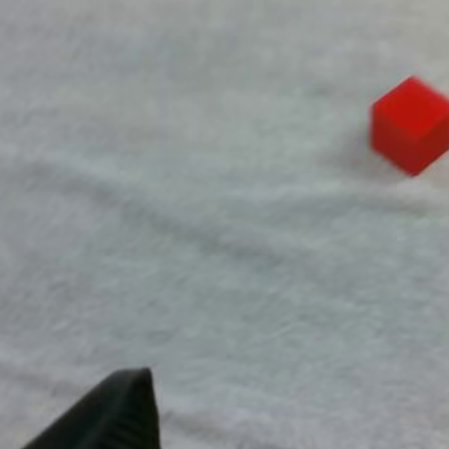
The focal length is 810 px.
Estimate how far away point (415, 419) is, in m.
0.424
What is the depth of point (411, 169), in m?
0.514
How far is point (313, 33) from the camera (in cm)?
60.2
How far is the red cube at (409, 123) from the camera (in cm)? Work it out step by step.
Actual span ≈ 5.8 cm
Endpoints: (377, 100), (448, 150)
Span in the image = sqrt((448 - 377)^2 + (150 - 100)^2) = 87 px
Distance from the camera = focal length * actual span / span in the image = 810 * 5.8 / 87 = 54.0 cm
